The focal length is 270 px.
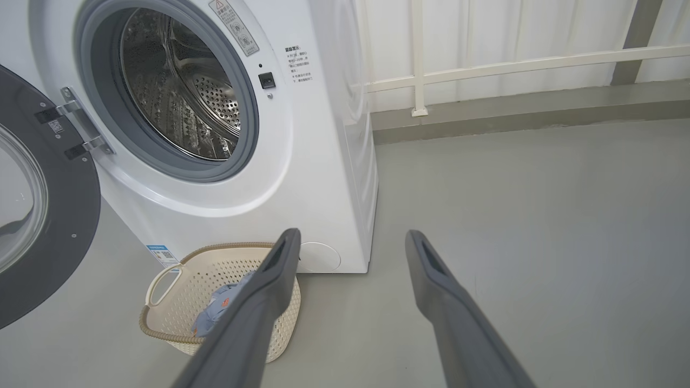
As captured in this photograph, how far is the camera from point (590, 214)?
0.634 metres

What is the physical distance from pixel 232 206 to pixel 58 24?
0.394 meters

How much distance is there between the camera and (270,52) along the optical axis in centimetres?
36.6

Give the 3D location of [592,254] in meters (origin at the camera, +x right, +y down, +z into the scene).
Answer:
(0.513, 0.126, 0.544)

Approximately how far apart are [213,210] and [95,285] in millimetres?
550

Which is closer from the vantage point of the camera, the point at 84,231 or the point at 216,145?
the point at 84,231

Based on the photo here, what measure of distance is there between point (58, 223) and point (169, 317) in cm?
26.0

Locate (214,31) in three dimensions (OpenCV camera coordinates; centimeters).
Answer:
(-17.8, -22.2, 36.0)

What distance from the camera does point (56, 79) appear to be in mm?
435

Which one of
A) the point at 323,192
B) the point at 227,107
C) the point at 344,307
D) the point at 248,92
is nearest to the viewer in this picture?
the point at 248,92

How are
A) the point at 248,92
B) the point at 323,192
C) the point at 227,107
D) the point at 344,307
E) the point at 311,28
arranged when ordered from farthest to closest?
the point at 227,107 → the point at 344,307 → the point at 323,192 → the point at 248,92 → the point at 311,28

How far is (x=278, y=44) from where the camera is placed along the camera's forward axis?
0.347 m

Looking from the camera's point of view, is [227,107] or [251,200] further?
[227,107]

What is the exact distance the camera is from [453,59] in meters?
1.069

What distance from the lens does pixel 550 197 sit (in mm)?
708

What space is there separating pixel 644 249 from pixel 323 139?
27.14 inches

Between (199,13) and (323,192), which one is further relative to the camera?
(323,192)

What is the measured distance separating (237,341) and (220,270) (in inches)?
25.29

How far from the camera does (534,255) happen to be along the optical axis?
1.879 feet

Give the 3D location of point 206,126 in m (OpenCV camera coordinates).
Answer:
(-0.333, -0.163, 0.643)

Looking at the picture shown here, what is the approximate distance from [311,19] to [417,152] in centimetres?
79.5

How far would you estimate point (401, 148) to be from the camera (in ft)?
3.623

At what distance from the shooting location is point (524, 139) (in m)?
0.977
